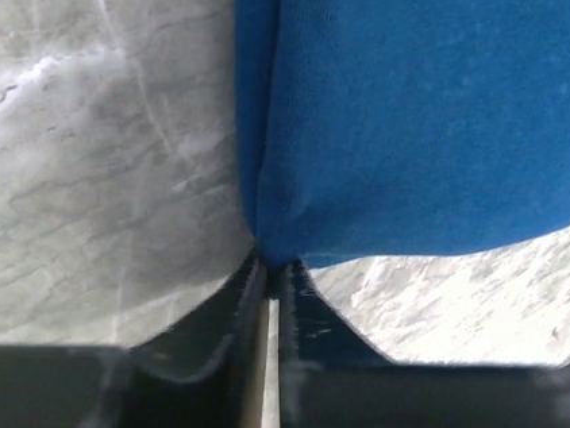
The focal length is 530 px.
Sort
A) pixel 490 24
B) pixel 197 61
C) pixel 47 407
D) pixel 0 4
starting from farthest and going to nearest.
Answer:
pixel 490 24, pixel 197 61, pixel 0 4, pixel 47 407

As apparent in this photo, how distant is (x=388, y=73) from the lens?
5.04 inches

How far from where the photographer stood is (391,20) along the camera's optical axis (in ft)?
0.392

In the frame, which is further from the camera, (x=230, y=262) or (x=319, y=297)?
(x=230, y=262)

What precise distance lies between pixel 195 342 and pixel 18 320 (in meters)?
0.066

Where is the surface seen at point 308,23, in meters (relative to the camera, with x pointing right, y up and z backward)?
(0.005, 0.041, -0.111)

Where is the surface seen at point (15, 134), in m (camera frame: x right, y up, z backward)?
(-0.051, 0.015, -0.100)

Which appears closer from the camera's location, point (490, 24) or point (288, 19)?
point (288, 19)

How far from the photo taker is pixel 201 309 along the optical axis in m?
0.098

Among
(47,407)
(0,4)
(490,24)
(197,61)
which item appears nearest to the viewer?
(47,407)

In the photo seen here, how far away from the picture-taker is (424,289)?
0.211 m

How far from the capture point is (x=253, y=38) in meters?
0.109

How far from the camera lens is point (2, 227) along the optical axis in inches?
4.32

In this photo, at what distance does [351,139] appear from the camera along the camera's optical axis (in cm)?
13.4

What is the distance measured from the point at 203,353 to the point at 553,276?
24.2 centimetres

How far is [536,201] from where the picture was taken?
18.6cm

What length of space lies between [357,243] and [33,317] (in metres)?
0.087

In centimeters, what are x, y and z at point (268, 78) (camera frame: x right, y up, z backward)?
(-0.4, 3.0, -11.6)

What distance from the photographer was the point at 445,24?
0.127 meters

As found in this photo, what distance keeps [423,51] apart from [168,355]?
0.095m

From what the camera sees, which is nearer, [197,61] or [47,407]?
[47,407]

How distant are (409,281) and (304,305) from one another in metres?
0.111

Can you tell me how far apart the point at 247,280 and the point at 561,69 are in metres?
0.116
